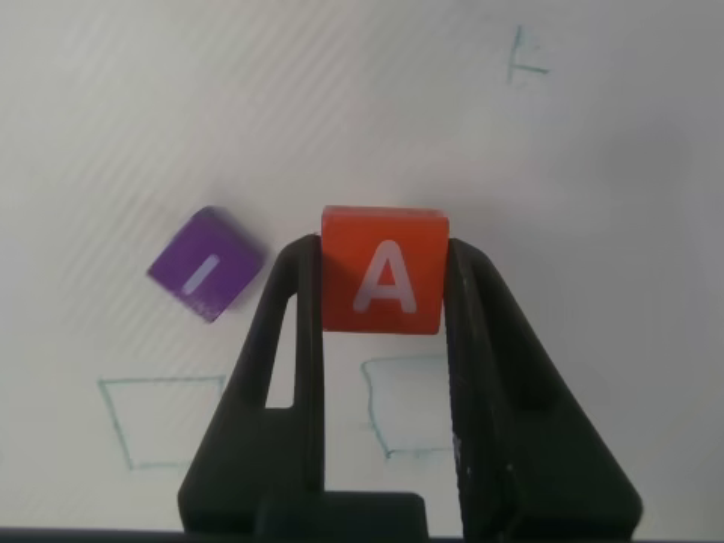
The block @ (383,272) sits 117 mm from the camera.
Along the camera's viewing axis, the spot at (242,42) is 162 mm out.
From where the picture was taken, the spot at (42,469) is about 213 mm away.
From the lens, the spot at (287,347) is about 198 mm away.
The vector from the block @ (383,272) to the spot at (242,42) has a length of 100 mm.
